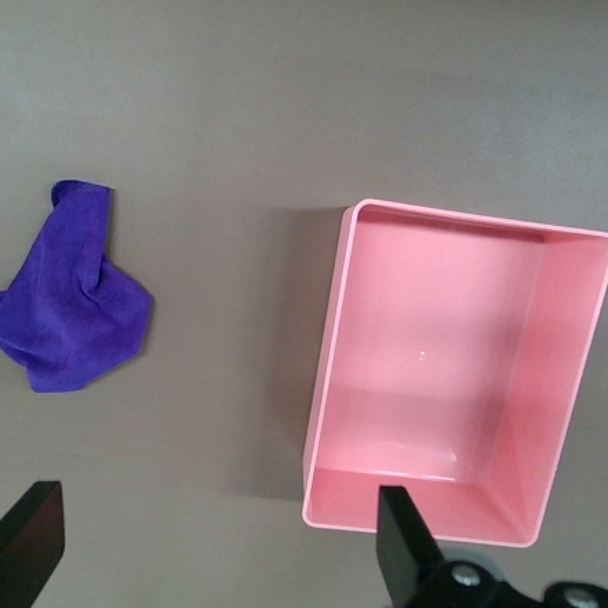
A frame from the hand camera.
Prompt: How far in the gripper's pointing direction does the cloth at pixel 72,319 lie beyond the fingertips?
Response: About 393 mm, forward only.

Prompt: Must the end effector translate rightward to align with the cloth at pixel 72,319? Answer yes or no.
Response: No.

